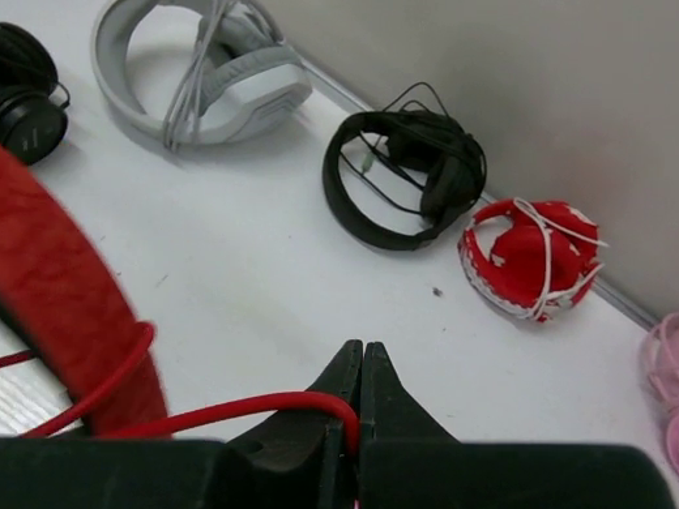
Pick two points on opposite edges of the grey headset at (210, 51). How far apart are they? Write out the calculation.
True size ≈ 17.8 cm
Edges: (109, 102), (274, 20)
Apparent size = √((274 - 109)² + (102 - 20)²) = 184 px
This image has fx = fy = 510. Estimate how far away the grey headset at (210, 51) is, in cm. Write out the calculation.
Distance from the camera = focal length · true size / apparent size = 510 · 17.8 / 184 = 49.3 cm
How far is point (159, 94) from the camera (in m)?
0.533
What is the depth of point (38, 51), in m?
0.443
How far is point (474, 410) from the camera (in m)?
0.479
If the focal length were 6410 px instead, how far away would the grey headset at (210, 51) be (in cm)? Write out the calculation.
Distance from the camera = focal length · true size / apparent size = 6410 · 17.8 / 184 = 620.1 cm
